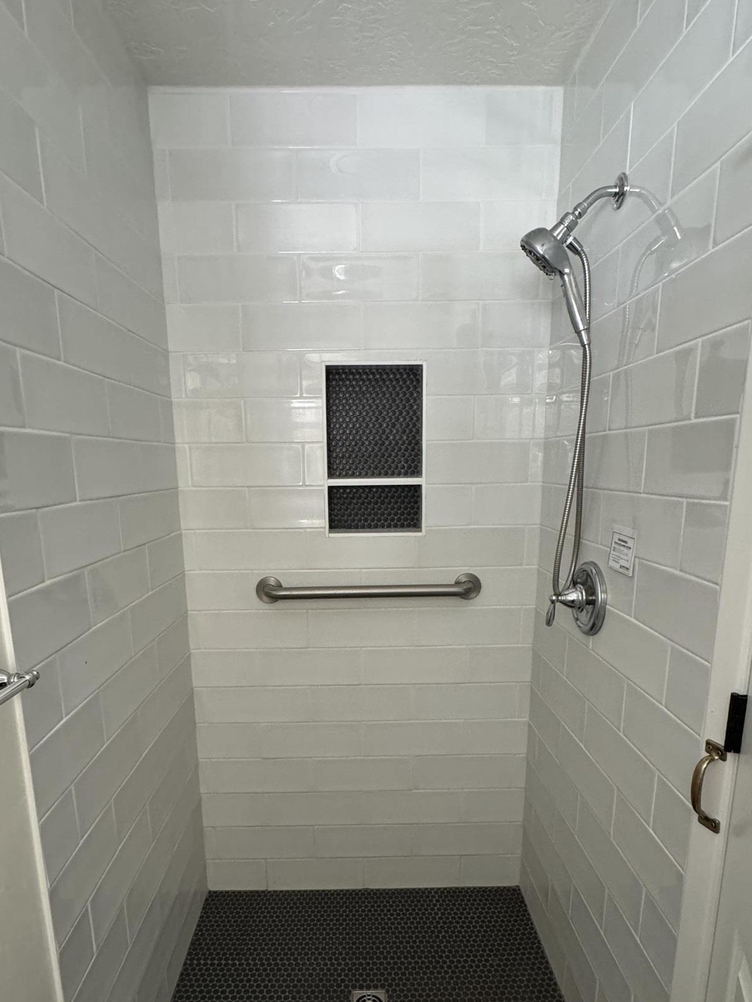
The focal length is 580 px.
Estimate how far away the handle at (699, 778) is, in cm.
93.6
